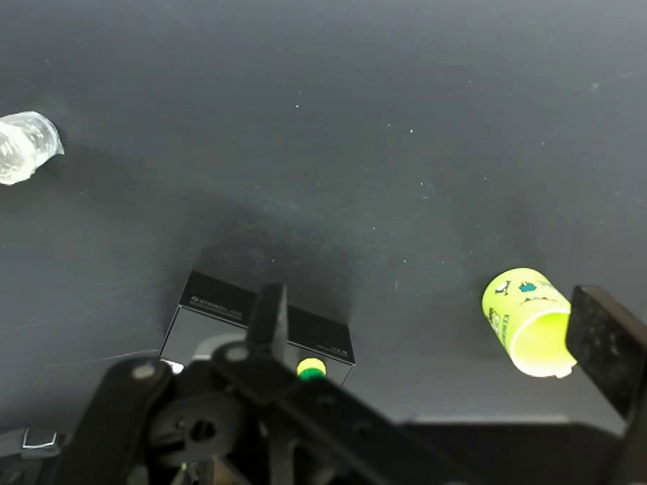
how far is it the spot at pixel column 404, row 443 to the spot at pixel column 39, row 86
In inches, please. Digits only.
21.9
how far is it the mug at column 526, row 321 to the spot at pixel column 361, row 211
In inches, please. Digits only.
8.2
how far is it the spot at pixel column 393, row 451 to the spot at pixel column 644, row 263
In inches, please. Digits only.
26.3
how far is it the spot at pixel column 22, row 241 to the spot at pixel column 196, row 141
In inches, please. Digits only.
8.7
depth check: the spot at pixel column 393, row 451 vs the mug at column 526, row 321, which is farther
mug at column 526, row 321
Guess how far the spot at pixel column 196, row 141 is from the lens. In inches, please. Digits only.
21.3
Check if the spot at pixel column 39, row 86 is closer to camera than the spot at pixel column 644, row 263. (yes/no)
Yes.
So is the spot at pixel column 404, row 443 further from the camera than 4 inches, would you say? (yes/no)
No.
